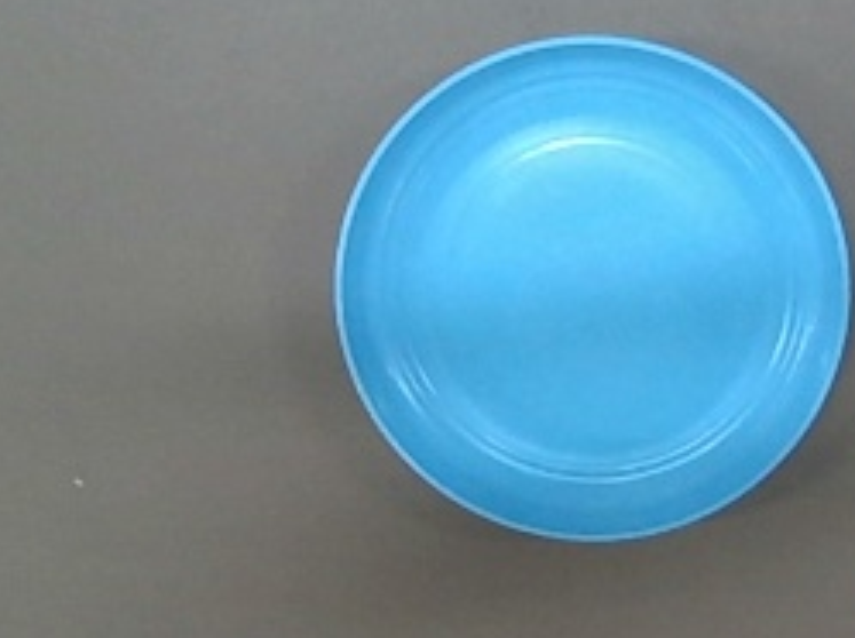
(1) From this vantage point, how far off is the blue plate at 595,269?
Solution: Roughly 53.1 cm from the viewpoint.
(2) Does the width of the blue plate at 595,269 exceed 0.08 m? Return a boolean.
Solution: True
